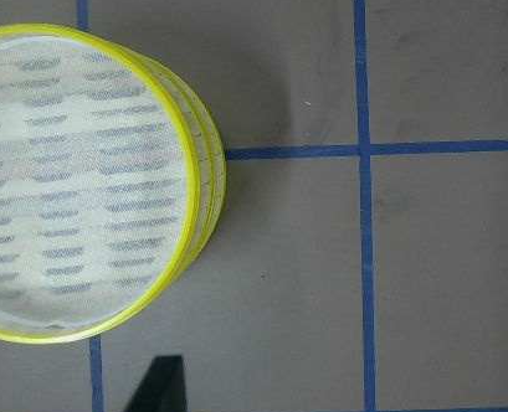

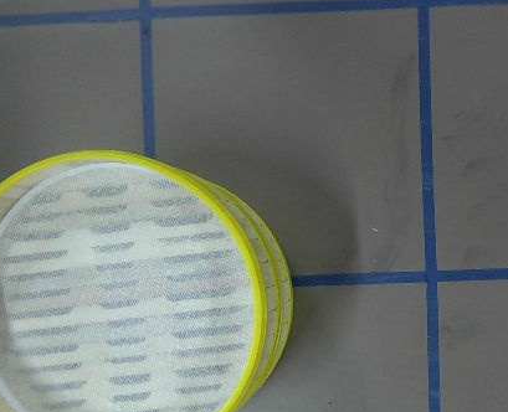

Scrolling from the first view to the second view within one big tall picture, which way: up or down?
up

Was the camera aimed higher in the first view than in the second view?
no

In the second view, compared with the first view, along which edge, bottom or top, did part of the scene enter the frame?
top

